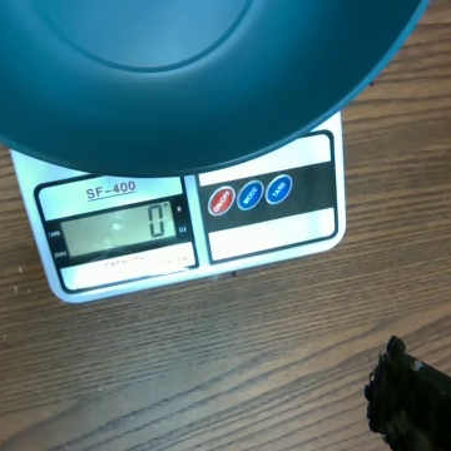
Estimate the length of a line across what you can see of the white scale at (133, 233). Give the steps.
Real span ≈ 15.2 cm
Opposite edges: (31, 229), (344, 193)
Span in pixels = √((344 - 31)² + (229 - 193)²) = 315 px
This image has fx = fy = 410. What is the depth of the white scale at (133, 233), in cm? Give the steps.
Depth = focal length · real span / span in pixels = 410 · 15.2 / 315 = 19.8 cm
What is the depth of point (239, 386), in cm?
23.7
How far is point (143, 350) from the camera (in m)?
0.226
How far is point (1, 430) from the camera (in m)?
0.226
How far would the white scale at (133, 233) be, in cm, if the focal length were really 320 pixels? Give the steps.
Depth = focal length · real span / span in pixels = 320 · 15.2 / 315 = 15.4 cm
